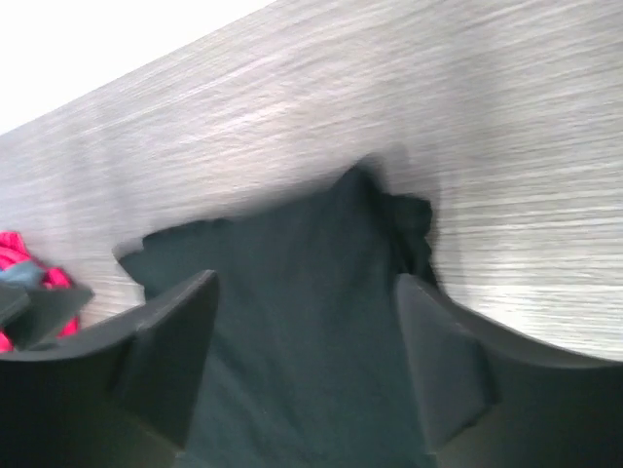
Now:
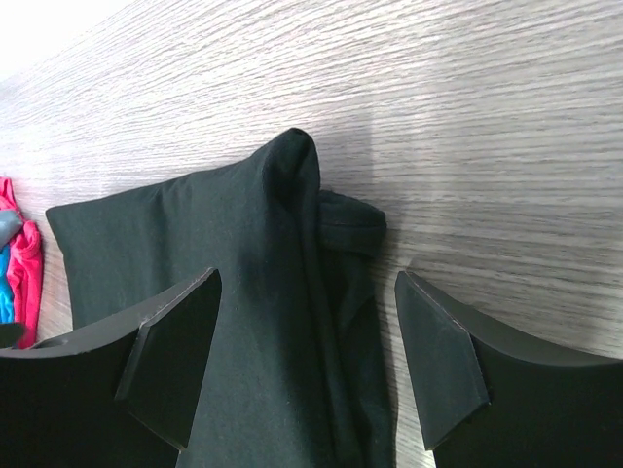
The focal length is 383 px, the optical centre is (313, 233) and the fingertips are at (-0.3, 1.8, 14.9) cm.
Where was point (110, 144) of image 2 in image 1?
[148, 182]
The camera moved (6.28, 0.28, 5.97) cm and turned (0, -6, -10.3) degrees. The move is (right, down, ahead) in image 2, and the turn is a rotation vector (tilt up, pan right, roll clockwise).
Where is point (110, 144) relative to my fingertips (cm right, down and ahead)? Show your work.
Match in image 1: (148, 182)
Lens distortion: small
Without the rotation = (148, 182) rotated by (0, 6, 10.3) degrees = (205, 160)
Disparity in x = 205 - 110 = 95 px
Pixels from centre = 205 - 313 = -108 px
Depth = (focal length · move right - pixels from centre · move ahead) / disparity = (383 · 6.28 - (-108) · 5.97) / 95 = (2405.24 - (-644.76)) / 95 = 3050 / 95 = 32.1 cm
Right of the camera = (x - centre x) · depth / focal length = (110 - 313) · 32.1 / 383 = -17.0 cm
Down from the camera = (y - centre y) · depth / focal length = (144 - 233) · 32.1 / 383 = -7.5 cm
From the fingertips = (right, down, depth) - fingertips = (-17.0, -7.5, 32.1) - (-0.3, 1.8, 14.9) = (-16.7, -9.3, 17.2) cm
Would the fingertips close on that exact spot? no
